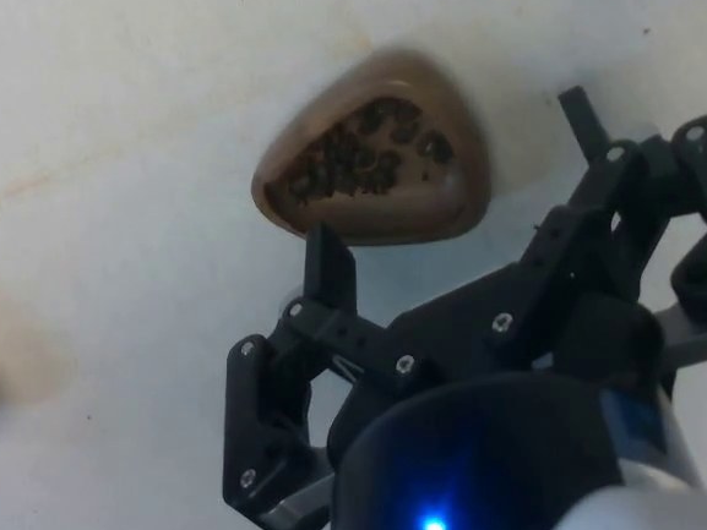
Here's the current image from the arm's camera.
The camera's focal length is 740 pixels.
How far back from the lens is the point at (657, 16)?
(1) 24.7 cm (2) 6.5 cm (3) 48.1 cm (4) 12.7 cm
(1)

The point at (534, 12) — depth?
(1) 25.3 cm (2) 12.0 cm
(1)

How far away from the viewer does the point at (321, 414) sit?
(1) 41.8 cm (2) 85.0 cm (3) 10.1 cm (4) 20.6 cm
(1)

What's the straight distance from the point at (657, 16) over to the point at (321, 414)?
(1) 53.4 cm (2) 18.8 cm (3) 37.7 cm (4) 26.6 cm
(4)

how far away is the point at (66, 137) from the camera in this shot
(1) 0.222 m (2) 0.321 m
(2)

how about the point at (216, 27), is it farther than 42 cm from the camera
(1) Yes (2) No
(2)

